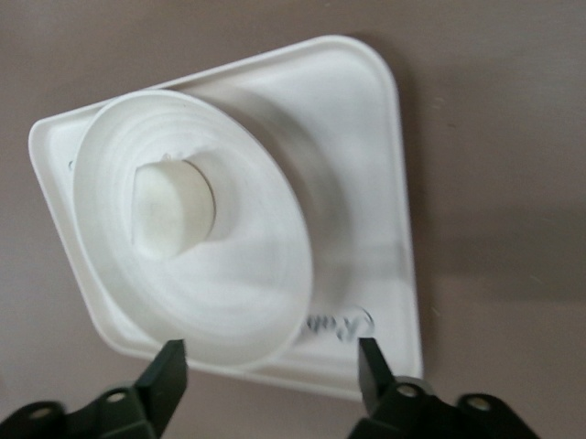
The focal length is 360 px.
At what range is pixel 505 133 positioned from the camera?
0.542ft

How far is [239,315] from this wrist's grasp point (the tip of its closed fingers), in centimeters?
11.7

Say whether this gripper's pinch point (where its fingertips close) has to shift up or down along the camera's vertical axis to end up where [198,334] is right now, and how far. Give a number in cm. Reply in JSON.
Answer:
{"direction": "down", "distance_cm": 3.7}

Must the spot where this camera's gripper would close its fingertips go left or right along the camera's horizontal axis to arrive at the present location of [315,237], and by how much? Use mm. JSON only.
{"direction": "right", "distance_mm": 24}

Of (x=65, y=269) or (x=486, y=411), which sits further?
(x=65, y=269)

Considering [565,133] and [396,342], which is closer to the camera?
[565,133]

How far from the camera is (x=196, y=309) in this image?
0.296 m

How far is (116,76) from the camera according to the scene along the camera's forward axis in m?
0.257

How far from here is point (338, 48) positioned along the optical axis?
0.601ft

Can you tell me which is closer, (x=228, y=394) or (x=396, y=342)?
(x=396, y=342)

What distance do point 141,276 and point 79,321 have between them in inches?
5.77

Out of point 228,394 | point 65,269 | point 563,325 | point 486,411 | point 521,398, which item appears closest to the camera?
point 486,411

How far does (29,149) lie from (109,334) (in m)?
0.190

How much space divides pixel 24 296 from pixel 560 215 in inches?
21.24

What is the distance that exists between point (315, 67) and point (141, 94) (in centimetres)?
11.7

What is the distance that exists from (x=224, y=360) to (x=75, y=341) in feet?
0.791

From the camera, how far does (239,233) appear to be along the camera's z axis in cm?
25.0

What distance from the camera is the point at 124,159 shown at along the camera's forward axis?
0.907 feet

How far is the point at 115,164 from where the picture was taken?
281 millimetres

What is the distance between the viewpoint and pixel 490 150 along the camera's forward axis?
17.0 centimetres

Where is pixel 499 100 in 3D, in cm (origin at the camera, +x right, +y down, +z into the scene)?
(9.4, -5.6, 16.2)

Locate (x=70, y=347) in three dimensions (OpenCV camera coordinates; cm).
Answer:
(-26.9, 15.1, 42.1)

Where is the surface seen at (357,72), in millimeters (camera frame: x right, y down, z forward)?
(32, -77, 183)

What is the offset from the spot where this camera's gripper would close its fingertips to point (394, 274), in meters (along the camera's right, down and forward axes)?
(0.069, -0.028, 0.046)

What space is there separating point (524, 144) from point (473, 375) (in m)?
0.137

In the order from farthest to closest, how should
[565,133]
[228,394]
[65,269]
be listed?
[65,269], [228,394], [565,133]

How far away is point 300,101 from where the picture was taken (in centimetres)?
20.0
